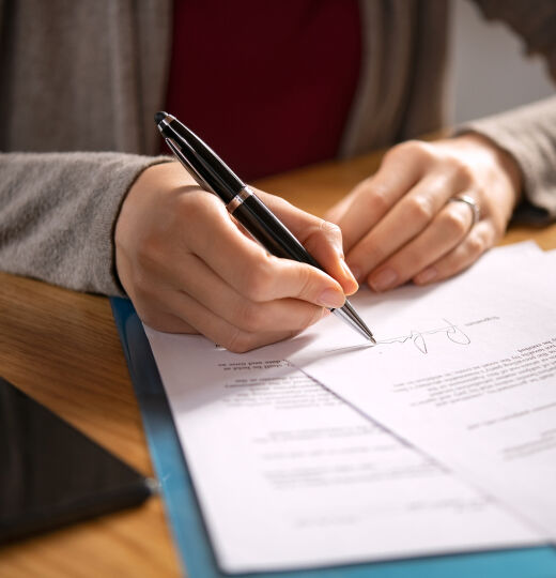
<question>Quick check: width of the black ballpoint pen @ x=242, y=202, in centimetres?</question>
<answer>1.3 cm</answer>
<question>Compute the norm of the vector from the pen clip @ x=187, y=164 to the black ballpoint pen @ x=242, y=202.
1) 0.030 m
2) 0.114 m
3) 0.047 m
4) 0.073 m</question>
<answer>1</answer>
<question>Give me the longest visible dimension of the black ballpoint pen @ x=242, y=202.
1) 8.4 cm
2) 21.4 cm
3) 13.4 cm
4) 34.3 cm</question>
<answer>3</answer>
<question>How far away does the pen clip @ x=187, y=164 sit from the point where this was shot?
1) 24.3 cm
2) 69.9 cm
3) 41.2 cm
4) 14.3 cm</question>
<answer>3</answer>
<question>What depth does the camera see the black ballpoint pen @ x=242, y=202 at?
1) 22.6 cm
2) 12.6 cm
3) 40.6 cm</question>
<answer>3</answer>
